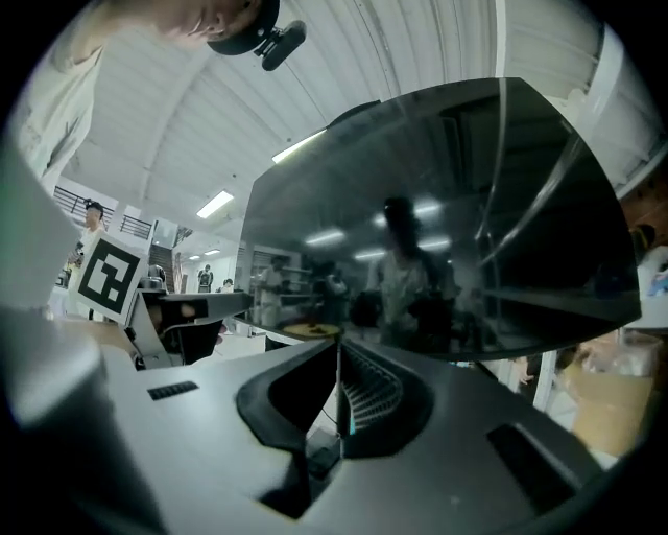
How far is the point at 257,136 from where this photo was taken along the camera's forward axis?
4.809 ft

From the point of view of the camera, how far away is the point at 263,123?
1.322 m

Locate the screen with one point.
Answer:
[439, 219]
